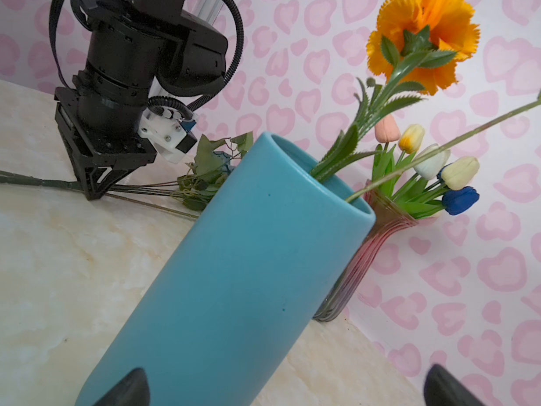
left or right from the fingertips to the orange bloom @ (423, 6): right
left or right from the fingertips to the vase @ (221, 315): left
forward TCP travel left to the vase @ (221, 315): 4.1 cm
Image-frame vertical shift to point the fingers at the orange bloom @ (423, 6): up
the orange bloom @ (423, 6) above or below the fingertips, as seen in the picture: above
